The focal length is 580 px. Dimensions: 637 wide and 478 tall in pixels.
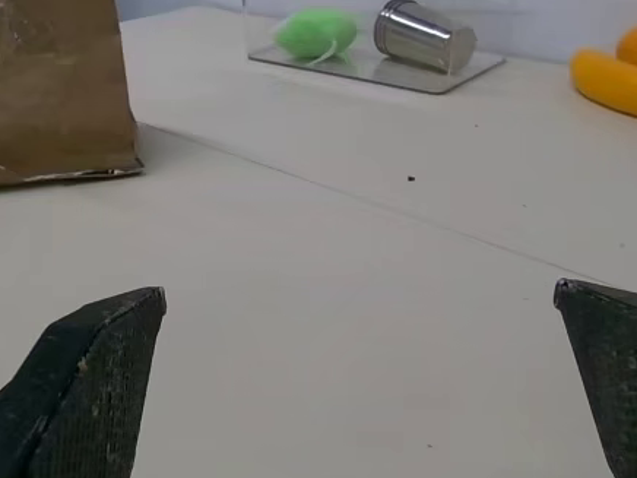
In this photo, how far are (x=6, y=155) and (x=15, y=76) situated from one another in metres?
0.05

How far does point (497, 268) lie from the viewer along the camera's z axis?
0.920ft

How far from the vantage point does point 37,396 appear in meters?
0.06

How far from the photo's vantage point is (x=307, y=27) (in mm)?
607

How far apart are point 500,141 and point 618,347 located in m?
0.37

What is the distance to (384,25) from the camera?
59.9cm

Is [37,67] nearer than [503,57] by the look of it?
Yes

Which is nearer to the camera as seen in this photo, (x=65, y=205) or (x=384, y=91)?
(x=65, y=205)

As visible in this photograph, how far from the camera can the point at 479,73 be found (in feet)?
1.88

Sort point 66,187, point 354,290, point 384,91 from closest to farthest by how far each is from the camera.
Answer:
point 354,290 → point 66,187 → point 384,91

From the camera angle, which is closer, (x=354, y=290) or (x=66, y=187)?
(x=354, y=290)

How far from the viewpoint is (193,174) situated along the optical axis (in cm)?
38.4

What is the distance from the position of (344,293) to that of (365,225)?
0.07 m

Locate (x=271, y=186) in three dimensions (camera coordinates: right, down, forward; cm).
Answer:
(-3.0, -3.3, 36.6)

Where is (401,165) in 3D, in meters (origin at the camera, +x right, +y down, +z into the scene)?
(0.055, -0.049, 0.391)

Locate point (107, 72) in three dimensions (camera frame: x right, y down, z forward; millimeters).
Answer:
(-132, -104, 361)

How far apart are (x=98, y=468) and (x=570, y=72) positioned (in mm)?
601

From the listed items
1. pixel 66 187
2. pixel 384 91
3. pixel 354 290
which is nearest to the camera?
pixel 354 290

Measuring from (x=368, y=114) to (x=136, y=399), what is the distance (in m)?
0.42

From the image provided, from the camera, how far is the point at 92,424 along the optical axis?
0.07 meters

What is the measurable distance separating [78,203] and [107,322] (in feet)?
0.97

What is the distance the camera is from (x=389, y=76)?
565 mm

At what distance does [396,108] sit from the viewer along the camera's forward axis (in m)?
0.49
